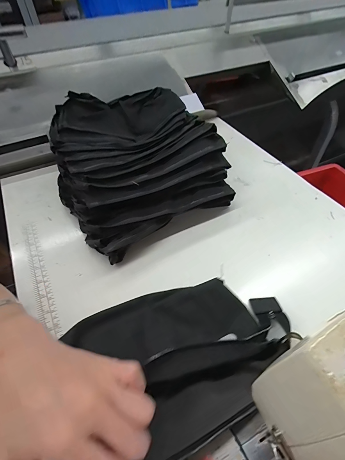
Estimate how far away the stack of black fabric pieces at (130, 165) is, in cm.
45.6
